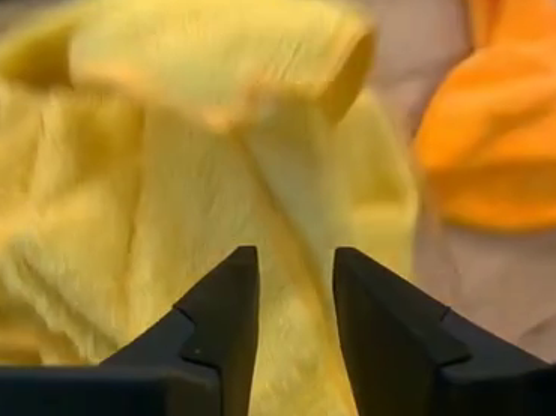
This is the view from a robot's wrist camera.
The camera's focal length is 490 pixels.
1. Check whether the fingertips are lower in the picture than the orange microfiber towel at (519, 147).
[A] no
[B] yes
B
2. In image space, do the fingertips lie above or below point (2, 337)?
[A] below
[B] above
B
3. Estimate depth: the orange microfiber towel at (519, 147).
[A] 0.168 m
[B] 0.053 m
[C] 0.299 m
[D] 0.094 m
C
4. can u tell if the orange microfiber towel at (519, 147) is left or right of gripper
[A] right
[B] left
A
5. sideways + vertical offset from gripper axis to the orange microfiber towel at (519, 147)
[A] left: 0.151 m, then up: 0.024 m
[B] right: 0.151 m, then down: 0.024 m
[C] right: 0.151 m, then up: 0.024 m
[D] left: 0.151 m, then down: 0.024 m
B
